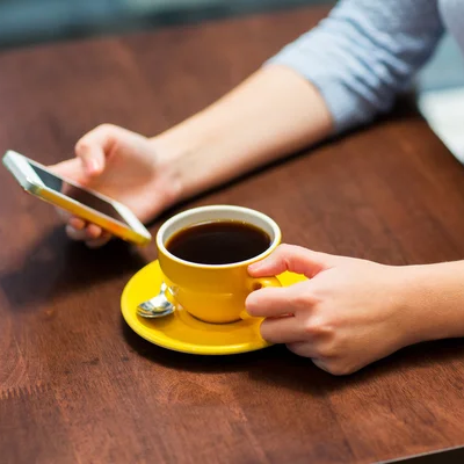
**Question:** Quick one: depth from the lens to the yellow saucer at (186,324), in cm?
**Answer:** About 102.1 centimeters.

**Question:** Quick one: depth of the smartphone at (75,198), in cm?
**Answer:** About 109.4 centimeters.

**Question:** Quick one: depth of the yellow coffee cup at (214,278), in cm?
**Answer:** About 98.6 centimeters.

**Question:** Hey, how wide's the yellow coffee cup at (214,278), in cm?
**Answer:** About 9.4 centimeters.

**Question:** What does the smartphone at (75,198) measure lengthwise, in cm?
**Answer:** About 13.3 centimeters.

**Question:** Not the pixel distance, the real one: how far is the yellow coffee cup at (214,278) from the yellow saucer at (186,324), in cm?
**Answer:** About 5.4 centimeters.

